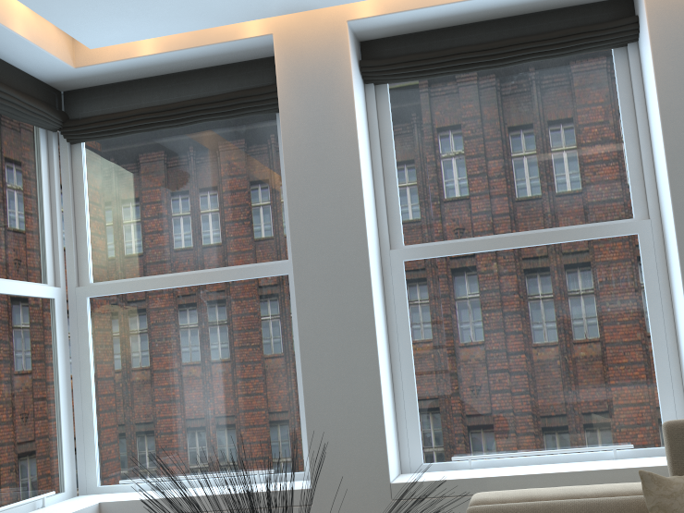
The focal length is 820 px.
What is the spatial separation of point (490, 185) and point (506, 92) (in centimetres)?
51

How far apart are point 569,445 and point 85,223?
298 cm

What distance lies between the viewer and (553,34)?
4.17 meters

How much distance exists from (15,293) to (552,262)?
2.78 m

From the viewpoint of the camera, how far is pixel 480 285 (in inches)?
167

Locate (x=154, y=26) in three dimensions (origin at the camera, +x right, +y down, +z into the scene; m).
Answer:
(-0.92, -1.13, 4.09)

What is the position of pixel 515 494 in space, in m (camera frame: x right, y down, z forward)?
(0.68, 0.93, 3.16)

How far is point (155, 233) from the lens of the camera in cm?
474

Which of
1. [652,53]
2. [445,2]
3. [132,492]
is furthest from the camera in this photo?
[132,492]

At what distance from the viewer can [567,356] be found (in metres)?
4.11

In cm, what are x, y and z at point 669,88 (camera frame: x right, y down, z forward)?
(154, -79, 382)

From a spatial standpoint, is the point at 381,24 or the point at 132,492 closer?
the point at 381,24

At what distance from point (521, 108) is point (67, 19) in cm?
231

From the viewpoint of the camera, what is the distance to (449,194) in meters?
4.38

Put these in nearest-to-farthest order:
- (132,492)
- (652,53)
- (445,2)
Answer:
1. (652,53)
2. (445,2)
3. (132,492)

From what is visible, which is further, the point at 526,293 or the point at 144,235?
the point at 144,235

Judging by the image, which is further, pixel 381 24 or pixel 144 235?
pixel 144 235

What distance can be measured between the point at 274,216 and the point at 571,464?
6.72 ft

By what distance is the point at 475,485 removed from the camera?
12.6 feet

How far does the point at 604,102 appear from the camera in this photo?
4241 mm

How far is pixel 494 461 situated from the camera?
4136 millimetres

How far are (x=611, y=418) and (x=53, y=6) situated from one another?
3.30 metres

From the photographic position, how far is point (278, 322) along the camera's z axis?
4480mm
